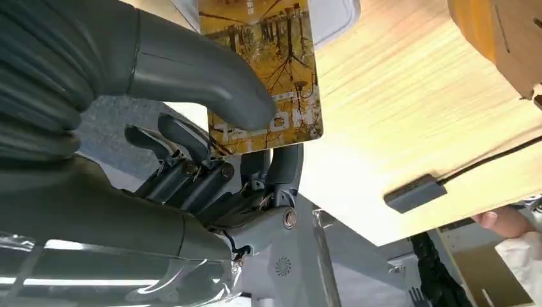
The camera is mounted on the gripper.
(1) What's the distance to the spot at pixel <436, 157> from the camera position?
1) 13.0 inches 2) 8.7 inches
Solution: 1) 13.0 inches
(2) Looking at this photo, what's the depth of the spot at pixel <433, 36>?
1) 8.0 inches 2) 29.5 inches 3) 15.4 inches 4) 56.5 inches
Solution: 1) 8.0 inches
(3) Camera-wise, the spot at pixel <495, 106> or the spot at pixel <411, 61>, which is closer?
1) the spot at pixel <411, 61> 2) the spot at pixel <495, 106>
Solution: 1) the spot at pixel <411, 61>
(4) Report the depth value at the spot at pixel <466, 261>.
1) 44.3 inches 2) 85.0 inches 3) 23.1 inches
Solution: 2) 85.0 inches
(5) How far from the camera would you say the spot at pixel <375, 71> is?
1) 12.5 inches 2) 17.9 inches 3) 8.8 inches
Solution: 3) 8.8 inches
